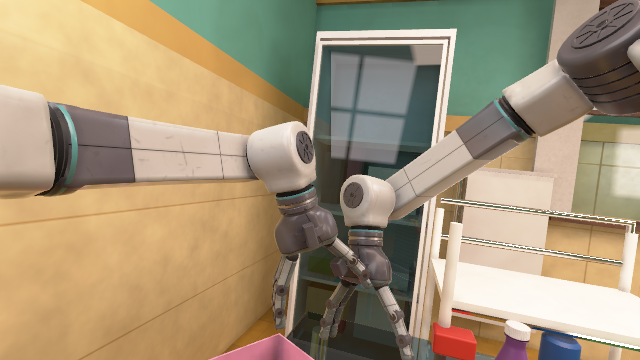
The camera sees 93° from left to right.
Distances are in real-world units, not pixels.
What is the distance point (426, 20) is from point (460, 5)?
0.837 ft

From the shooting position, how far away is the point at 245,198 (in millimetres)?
1816

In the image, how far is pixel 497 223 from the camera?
2.040 meters

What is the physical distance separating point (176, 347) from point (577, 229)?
8.415 ft

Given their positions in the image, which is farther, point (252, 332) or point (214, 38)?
point (252, 332)

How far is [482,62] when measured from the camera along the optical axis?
226.8 centimetres

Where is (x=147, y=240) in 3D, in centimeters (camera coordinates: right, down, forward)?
(-64.7, 22.7, 114.6)

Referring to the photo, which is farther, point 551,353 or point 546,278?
point 546,278

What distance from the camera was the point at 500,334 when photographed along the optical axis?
7.360ft

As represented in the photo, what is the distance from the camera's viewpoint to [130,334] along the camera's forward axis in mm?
1120

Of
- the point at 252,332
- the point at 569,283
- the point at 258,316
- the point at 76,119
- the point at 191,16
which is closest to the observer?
the point at 76,119

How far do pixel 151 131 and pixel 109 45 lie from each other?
86.1cm

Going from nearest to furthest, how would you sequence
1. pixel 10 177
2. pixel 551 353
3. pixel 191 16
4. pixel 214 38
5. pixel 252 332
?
pixel 10 177
pixel 551 353
pixel 191 16
pixel 214 38
pixel 252 332

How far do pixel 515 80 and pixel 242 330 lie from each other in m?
2.564

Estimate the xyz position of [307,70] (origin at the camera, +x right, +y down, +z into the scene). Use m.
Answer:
(-0.105, -0.922, 2.573)

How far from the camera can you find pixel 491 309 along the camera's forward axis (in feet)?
2.314

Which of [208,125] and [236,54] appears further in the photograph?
[236,54]

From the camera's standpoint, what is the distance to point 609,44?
312mm

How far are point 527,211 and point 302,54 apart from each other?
6.454 feet

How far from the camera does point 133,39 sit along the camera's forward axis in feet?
3.271

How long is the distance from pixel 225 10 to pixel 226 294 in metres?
1.478

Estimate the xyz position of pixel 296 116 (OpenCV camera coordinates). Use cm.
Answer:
(-18.8, -50.9, 245.2)

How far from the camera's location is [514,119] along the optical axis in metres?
0.417
